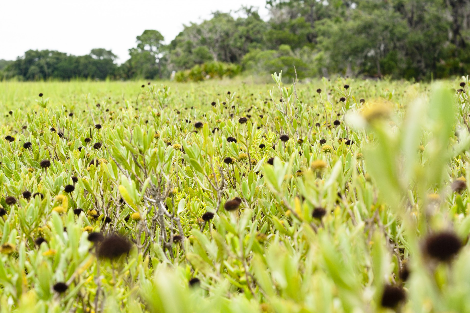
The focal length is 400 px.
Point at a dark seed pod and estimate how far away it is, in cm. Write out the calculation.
Pixel: (442, 245)
Endpoints: (425, 248), (461, 242)
Size in pixels = sqrt((461 - 425)**2 + (248 - 242)**2) = 36 px
Actual size ~ 1.7 cm
Depth = focal length * actual size / size in pixels = 400 * 1.7 / 36 = 18.9 cm
